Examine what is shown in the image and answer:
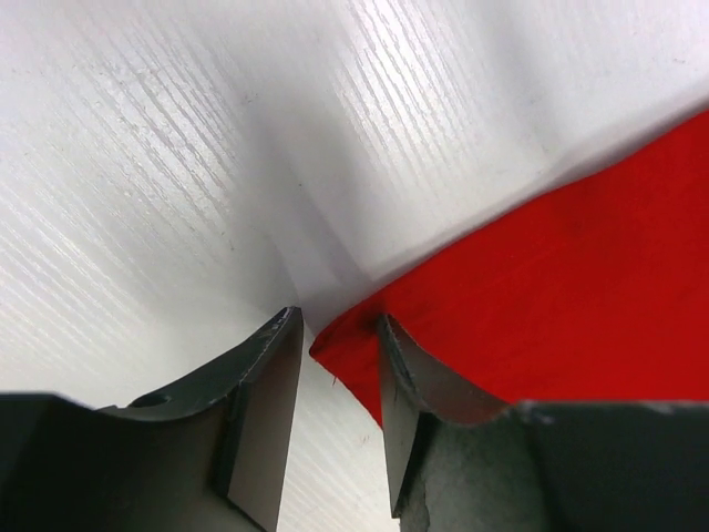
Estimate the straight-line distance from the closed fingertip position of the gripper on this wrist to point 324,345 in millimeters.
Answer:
12

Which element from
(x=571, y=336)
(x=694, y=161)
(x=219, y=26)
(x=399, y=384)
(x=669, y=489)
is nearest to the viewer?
(x=669, y=489)

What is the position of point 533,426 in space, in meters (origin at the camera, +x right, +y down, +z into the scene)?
(0.014, 0.012, 0.032)

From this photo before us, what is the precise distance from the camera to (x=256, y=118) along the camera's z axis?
4.73 inches

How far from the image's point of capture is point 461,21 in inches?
4.52

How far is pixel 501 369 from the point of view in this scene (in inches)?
6.74

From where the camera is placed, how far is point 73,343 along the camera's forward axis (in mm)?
146

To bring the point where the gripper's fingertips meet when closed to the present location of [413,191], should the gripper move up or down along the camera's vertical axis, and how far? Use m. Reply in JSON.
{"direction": "up", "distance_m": 0.042}

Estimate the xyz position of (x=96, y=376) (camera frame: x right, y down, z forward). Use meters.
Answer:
(-0.090, 0.037, 0.153)

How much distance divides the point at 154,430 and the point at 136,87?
0.338 feet

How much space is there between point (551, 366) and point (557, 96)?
10.2 centimetres

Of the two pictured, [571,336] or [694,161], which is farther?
[571,336]

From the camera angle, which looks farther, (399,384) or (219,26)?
(219,26)

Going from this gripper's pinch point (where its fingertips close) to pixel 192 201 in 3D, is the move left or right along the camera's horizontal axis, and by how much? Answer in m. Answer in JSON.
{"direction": "left", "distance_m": 0.042}

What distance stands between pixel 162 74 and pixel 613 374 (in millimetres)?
195

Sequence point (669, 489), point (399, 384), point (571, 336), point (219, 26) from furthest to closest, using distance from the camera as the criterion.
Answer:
point (571, 336) → point (219, 26) → point (399, 384) → point (669, 489)

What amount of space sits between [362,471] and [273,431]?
0.108 meters

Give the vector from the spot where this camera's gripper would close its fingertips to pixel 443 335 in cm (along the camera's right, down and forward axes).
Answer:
(3.9, 0.7, 1.1)

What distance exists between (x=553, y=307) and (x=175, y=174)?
13.6 centimetres

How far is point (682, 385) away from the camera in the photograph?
0.611 feet

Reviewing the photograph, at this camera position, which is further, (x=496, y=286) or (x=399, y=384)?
(x=496, y=286)

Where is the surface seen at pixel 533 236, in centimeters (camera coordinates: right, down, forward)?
(6.1, -1.2, 14.6)

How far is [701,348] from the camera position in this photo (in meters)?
0.177

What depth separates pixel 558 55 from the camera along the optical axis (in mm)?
122

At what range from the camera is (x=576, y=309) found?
6.37 inches

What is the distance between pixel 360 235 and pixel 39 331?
0.364 feet

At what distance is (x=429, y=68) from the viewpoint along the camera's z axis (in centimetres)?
11.9
